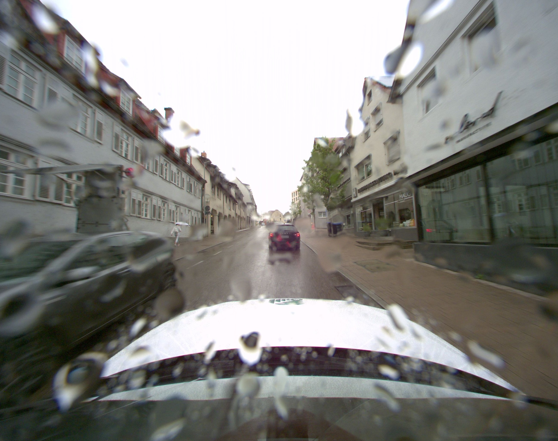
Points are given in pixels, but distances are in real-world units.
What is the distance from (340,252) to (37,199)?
37.0 feet

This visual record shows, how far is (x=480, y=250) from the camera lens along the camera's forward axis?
4.62 metres

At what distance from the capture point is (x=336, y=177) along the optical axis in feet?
59.3

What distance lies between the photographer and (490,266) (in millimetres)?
4415

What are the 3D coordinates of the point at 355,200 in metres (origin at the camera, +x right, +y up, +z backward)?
(5.98, 1.53, -17.32)

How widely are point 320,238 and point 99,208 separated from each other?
44.1 feet

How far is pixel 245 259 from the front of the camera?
27.7 ft

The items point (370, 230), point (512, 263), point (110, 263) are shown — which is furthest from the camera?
point (370, 230)

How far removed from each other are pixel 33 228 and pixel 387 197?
53.3ft

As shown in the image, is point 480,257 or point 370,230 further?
point 370,230

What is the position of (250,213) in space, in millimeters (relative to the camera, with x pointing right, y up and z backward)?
(-10016, 1756, -63800)

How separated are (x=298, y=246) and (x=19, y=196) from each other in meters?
10.2

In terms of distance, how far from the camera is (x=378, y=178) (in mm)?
13701

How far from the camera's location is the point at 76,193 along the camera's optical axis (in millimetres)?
8238

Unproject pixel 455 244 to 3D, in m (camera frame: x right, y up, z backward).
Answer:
(4.38, -0.62, -5.30)

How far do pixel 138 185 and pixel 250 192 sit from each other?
50592mm

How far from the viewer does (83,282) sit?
256 centimetres

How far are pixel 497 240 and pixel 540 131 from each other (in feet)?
9.29

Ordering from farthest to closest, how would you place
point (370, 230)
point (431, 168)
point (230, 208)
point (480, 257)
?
point (230, 208), point (370, 230), point (431, 168), point (480, 257)

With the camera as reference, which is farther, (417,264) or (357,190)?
(357,190)

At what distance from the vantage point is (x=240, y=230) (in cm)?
4516

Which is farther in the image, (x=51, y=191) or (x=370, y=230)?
(x=370, y=230)

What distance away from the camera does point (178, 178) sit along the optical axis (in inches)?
675
